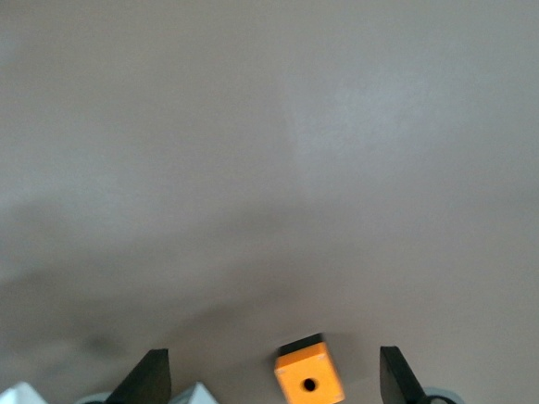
The sideways and vertical offset from the gripper's axis to the orange box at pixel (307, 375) is 1 inch to the right and 7 inches down.
In the pointing direction, the distance still to close between the jaws and the orange box is 12 inches.
